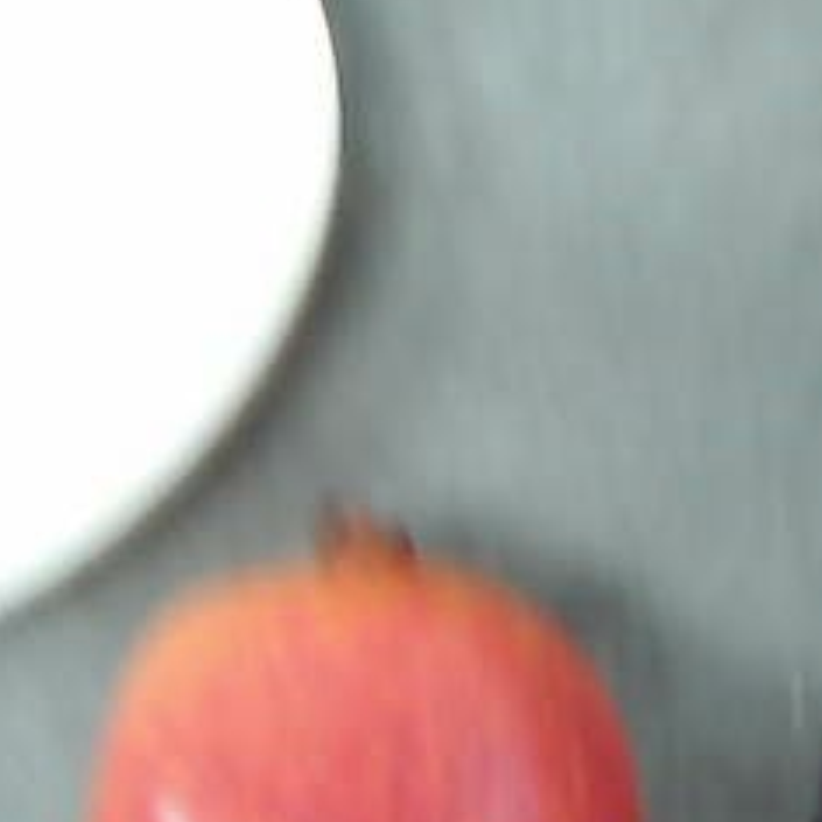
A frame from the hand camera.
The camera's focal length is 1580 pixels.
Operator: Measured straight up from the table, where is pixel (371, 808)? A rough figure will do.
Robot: It's 7 cm up.
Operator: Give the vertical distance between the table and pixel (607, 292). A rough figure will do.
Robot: Its height is 0 cm.
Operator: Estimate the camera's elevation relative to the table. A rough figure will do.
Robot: It's 26 cm up.
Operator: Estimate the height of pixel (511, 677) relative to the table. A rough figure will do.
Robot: It's 6 cm up.
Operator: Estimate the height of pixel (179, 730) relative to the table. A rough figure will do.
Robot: It's 7 cm up.
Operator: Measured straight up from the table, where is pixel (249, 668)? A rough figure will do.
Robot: It's 7 cm up.
